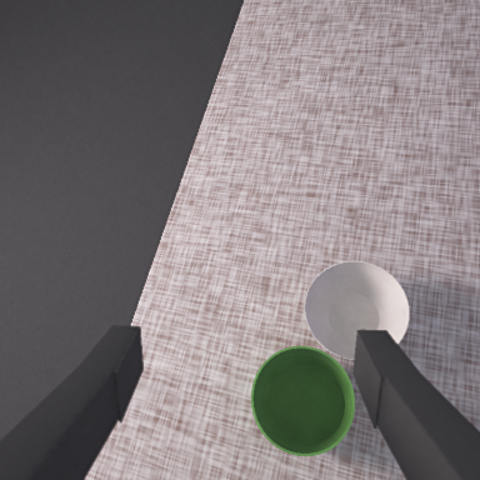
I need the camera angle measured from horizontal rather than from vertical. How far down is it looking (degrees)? 63
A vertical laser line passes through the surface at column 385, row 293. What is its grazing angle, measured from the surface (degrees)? 37
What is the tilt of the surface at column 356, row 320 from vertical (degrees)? 90
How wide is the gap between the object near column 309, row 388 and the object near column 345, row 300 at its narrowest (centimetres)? 0.8
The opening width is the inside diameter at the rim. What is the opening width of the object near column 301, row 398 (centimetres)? 10.7
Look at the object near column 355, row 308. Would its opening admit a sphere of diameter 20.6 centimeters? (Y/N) N
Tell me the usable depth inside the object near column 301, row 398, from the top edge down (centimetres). 8.1
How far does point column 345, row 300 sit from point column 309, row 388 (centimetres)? 12.5
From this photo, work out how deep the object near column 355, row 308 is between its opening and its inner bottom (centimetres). 4.7
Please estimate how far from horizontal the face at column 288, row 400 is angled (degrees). 0
